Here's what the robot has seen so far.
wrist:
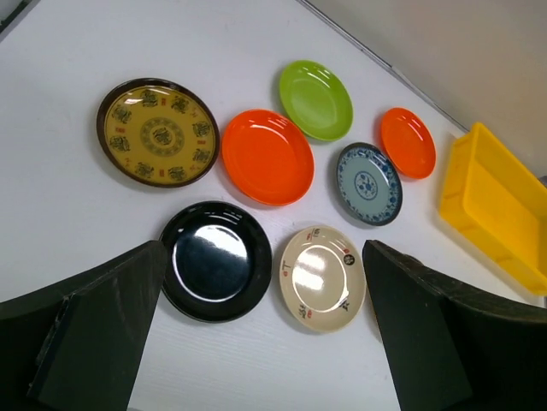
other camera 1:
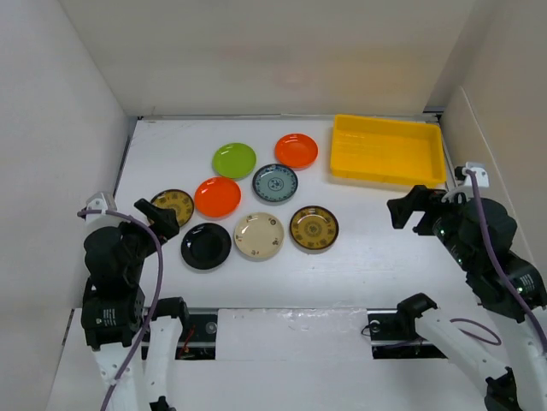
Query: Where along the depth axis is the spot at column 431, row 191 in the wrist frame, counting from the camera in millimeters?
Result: Somewhere near 669 mm.
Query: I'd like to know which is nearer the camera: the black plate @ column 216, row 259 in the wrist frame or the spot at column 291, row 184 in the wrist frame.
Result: The black plate @ column 216, row 259 in the wrist frame is closer to the camera.
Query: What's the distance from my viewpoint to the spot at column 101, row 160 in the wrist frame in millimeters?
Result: About 391 mm.
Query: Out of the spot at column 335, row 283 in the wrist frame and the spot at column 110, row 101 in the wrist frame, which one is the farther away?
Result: The spot at column 335, row 283 in the wrist frame lies farther out.
